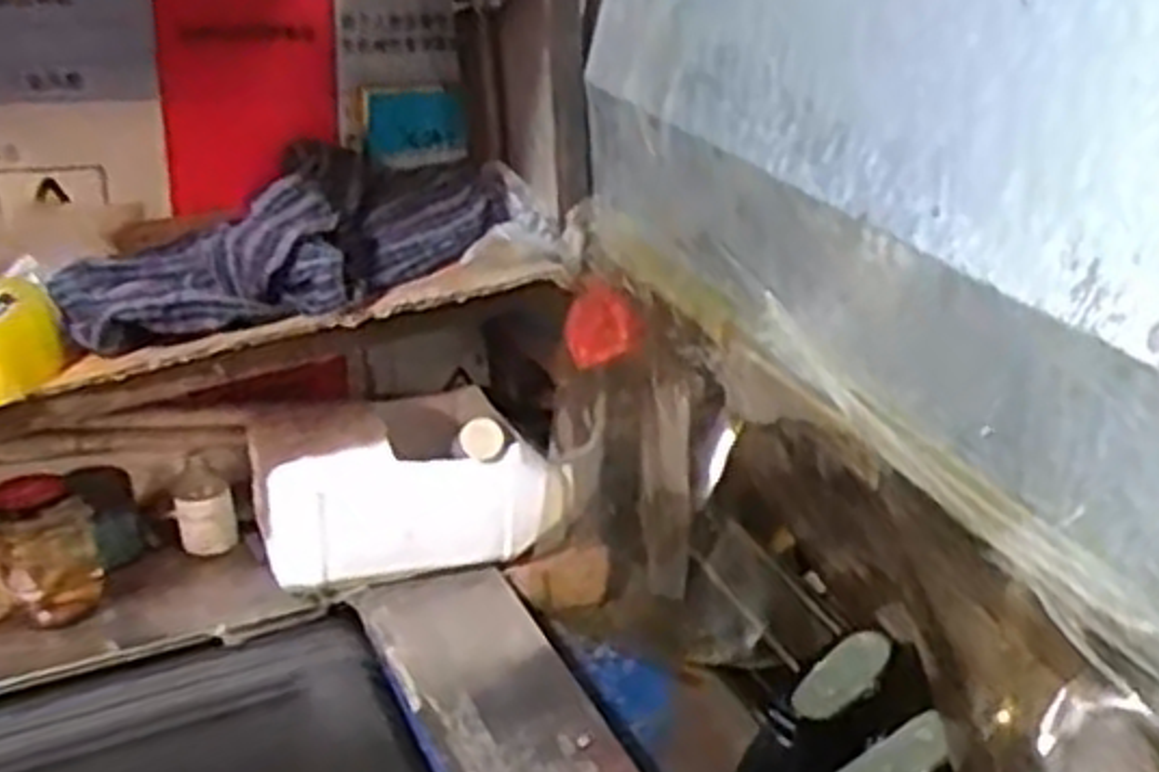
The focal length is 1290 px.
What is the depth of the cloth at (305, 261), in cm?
101.3
